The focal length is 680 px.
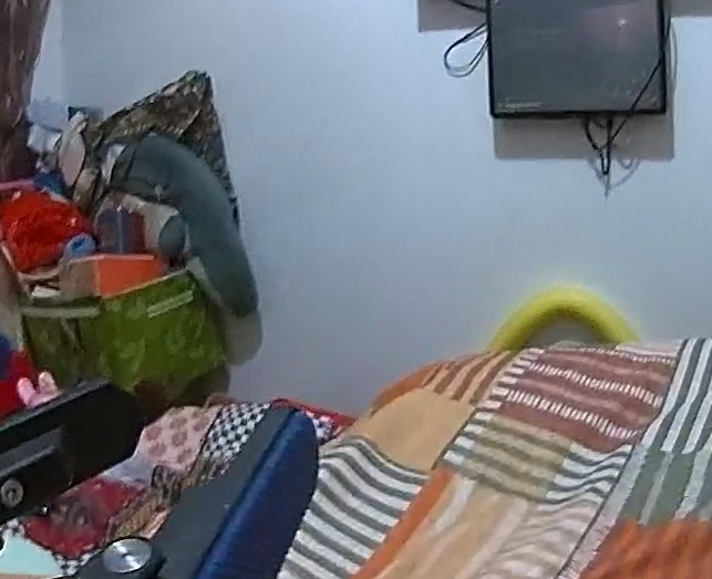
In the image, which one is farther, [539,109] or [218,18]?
[218,18]

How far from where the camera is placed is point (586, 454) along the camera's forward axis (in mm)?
704

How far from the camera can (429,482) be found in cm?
69.7

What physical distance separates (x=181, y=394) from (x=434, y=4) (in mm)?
1188

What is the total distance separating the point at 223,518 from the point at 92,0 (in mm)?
2316

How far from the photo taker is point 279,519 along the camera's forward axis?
0.111m

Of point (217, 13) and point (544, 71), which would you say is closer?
point (544, 71)

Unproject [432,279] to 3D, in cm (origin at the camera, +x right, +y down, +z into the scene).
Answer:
(18.8, -2.5, 168.8)

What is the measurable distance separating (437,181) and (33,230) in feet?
3.639

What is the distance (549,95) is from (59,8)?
1734mm

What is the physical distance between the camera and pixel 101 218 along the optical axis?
5.780 ft

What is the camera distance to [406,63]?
1.582m

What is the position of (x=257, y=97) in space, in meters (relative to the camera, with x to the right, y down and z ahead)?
(-0.280, -0.505, 1.793)

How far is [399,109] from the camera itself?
5.312 feet

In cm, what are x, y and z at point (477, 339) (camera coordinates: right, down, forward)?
(29.9, 12.4, 167.6)

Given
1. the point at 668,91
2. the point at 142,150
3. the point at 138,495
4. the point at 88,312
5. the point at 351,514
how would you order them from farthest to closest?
the point at 142,150 → the point at 88,312 → the point at 668,91 → the point at 138,495 → the point at 351,514

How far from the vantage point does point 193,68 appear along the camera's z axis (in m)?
1.870

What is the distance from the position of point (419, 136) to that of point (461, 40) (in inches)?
9.91

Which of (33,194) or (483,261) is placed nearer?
(483,261)

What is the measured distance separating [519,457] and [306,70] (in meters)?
1.281

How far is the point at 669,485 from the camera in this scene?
0.620 meters

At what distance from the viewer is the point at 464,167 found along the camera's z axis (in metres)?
1.579

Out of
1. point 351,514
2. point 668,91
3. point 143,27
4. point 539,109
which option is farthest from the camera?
point 143,27
